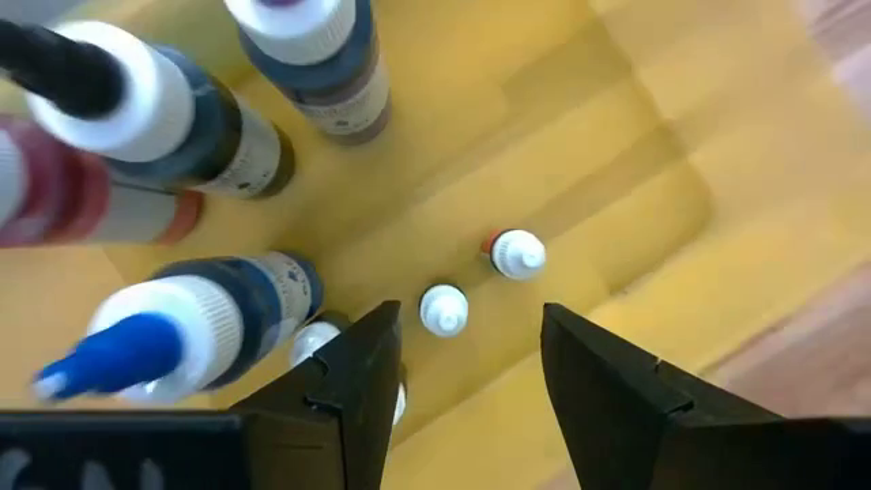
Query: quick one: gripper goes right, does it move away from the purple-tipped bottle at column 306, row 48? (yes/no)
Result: Yes
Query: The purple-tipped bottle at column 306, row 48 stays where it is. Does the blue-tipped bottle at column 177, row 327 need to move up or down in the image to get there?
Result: Up
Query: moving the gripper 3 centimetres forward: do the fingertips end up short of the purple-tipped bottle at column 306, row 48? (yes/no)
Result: No
